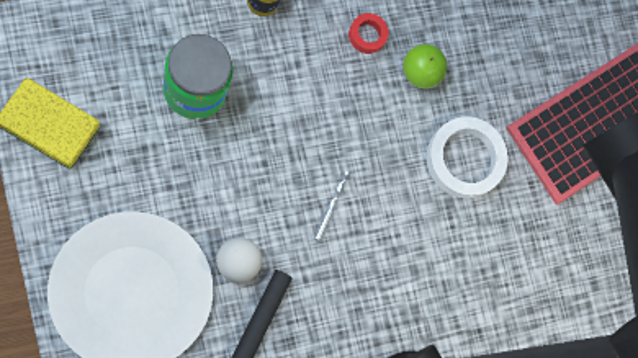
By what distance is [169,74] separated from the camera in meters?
1.317

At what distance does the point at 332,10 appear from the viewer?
4.844 feet

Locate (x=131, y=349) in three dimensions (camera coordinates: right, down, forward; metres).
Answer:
(-0.228, 0.208, 1.330)

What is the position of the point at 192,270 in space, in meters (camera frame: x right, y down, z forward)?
(-0.158, 0.115, 1.360)

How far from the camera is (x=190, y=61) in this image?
1.308 m

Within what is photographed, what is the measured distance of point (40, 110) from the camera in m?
1.351

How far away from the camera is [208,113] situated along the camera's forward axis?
4.570ft

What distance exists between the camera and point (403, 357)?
4.456 ft

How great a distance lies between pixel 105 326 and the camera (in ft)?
4.384

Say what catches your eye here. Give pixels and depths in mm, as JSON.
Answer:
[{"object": "plate", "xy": [130, 291], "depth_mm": 1350}]

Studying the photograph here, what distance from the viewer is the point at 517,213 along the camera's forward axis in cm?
146.2
